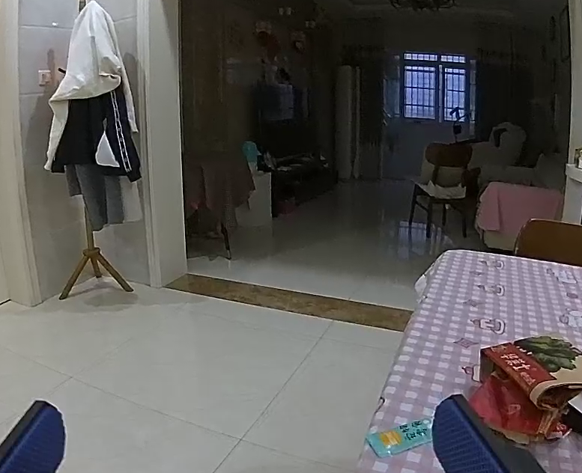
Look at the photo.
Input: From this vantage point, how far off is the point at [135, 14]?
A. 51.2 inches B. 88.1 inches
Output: B
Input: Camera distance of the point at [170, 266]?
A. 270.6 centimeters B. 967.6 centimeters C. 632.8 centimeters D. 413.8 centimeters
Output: A
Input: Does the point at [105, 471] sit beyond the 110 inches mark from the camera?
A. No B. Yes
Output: A
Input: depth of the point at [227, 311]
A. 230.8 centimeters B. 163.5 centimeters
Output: A
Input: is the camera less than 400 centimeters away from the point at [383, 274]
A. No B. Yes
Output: B
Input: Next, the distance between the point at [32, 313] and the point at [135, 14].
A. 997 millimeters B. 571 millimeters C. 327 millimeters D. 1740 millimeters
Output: D
